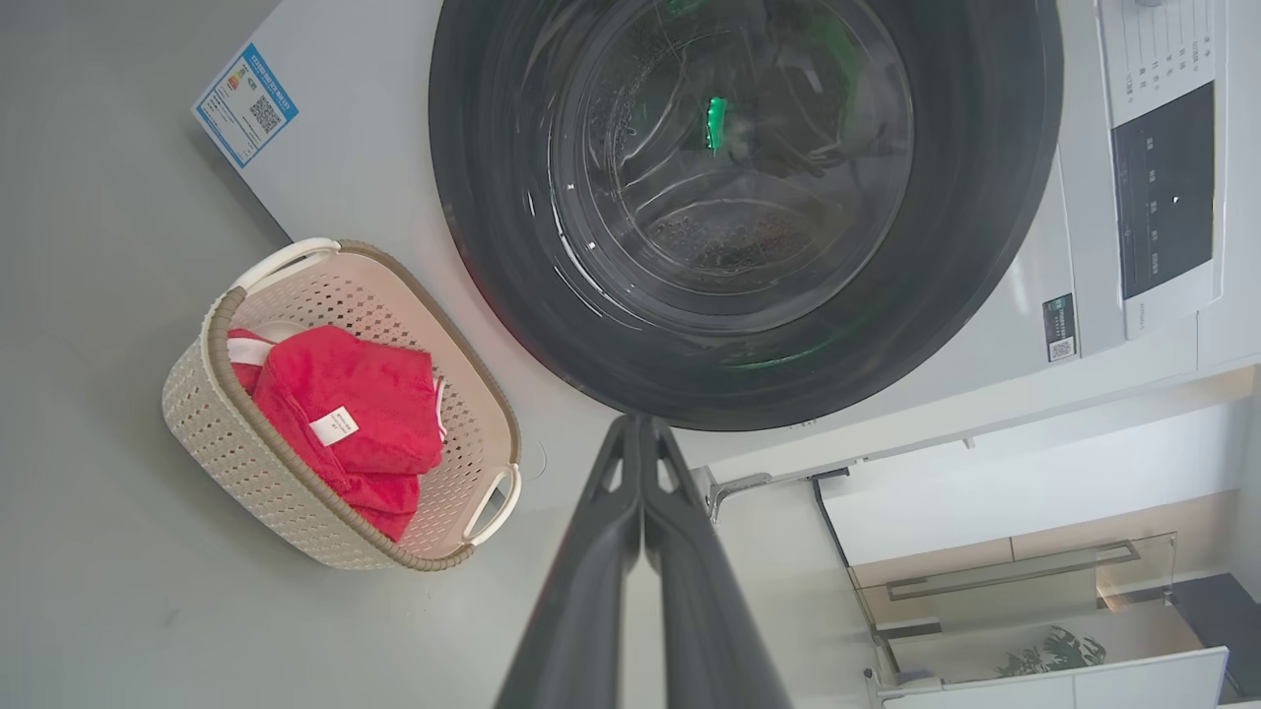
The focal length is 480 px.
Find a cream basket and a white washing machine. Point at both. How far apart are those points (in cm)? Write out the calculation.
Cream basket: pixel (326, 282), depth ≈ 45.9 cm
White washing machine: pixel (790, 215), depth ≈ 44.9 cm
Gap across the image ≈ 45.1 cm
Depth gap = 45.9 - 44.9 = 1.0 cm
Distance = √(gap across the image² + depth gap²) = √(45.1² + 1.0²) = 45.1 cm
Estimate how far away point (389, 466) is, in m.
0.470
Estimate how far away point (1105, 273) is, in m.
0.415
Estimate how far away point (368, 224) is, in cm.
48.2
